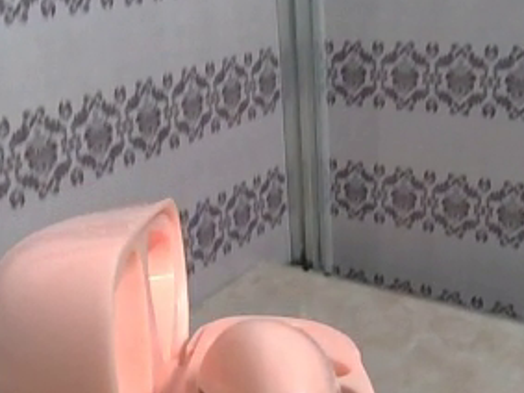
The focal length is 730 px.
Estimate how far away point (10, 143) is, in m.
0.55
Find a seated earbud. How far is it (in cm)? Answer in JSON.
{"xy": [267, 379], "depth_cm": 5.9}
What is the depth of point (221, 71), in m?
0.72
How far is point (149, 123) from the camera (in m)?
0.66
